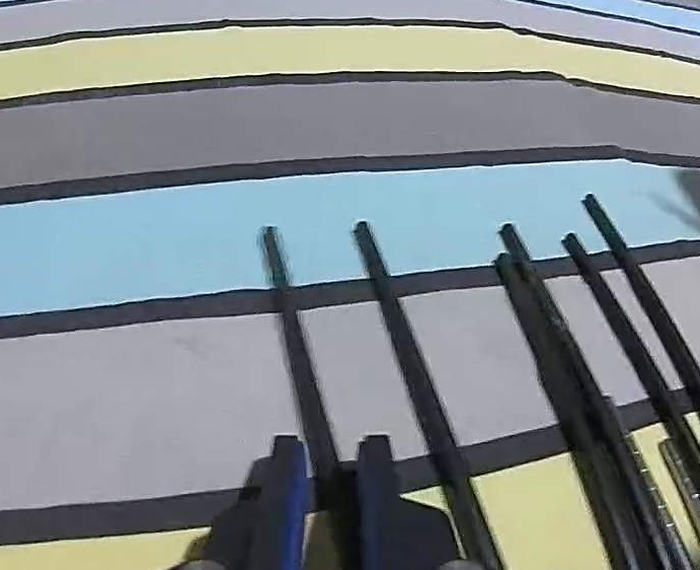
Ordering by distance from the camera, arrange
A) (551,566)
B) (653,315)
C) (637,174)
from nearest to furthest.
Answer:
(551,566), (653,315), (637,174)

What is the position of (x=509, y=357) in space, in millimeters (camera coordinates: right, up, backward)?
(40, -18, -154)

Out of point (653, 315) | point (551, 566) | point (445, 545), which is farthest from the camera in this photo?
point (653, 315)

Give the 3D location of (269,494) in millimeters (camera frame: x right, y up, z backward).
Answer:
(-13, -36, -101)

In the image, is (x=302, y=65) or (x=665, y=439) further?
(x=302, y=65)

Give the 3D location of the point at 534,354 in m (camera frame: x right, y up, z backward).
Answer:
(0.048, -0.018, -0.156)

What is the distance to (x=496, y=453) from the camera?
0.445ft

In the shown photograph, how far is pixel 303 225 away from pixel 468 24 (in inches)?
6.90

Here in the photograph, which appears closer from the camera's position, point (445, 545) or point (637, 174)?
point (445, 545)

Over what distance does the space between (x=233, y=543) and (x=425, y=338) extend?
0.258 feet

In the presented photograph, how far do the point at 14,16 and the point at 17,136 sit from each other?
0.107m

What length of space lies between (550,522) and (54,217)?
152mm

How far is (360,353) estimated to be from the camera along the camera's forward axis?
14.9cm

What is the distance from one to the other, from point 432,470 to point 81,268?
0.331ft

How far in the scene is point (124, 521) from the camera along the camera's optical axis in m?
0.112

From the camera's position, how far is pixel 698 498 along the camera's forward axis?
133 mm

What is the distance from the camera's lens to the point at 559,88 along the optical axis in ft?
0.844

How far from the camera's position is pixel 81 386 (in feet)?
0.428

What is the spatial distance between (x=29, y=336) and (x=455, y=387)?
104 mm

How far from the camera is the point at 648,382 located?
155 mm

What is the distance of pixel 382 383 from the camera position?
144 mm

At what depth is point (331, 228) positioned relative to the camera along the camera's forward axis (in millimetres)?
175

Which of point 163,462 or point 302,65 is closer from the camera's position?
point 163,462
